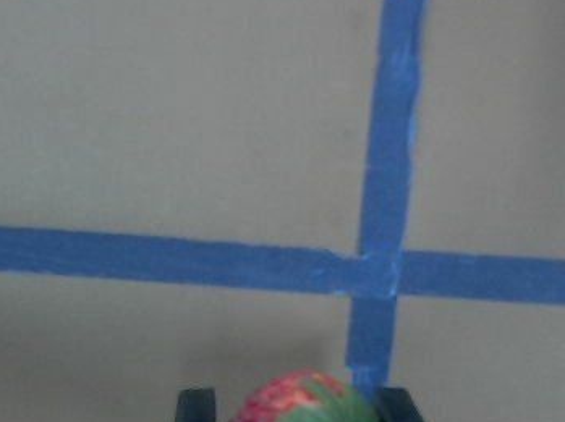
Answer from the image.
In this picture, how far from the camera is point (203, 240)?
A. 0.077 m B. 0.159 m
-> B
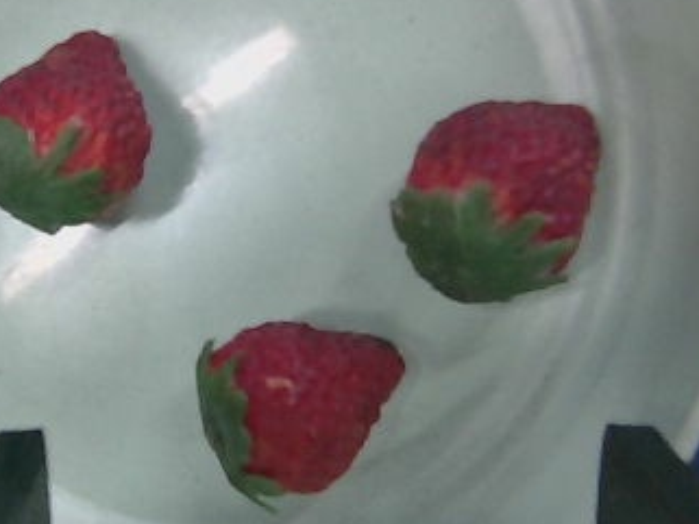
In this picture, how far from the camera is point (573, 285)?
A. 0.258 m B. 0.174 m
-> B
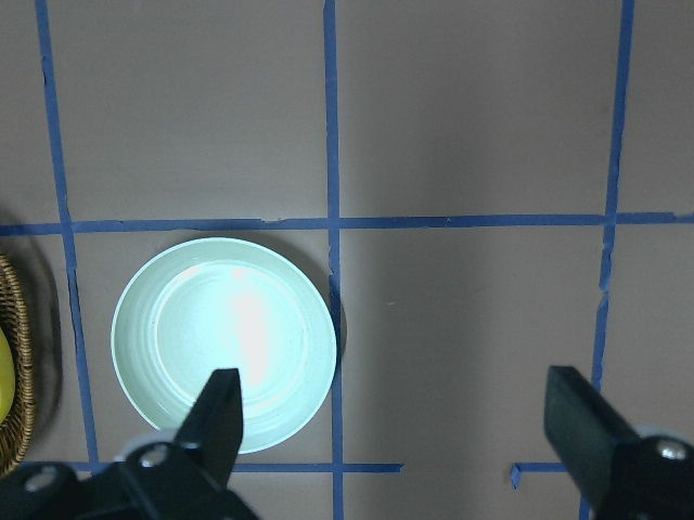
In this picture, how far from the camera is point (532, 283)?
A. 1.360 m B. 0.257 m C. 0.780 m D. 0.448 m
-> D
